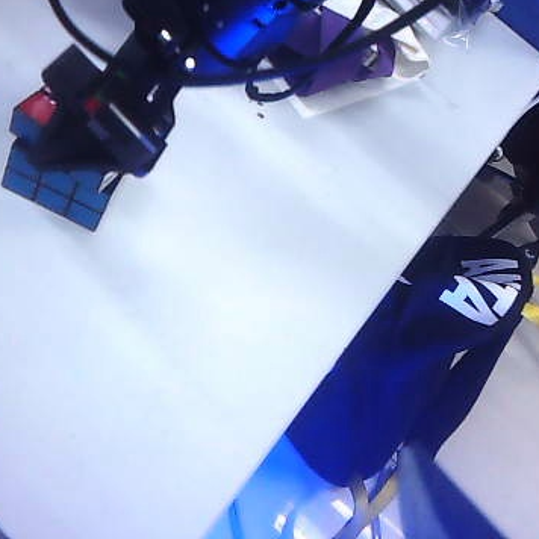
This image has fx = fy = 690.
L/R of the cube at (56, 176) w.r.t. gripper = left
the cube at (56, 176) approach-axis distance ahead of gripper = 25 cm
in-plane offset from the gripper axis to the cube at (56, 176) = left by 9 cm, down by 10 cm
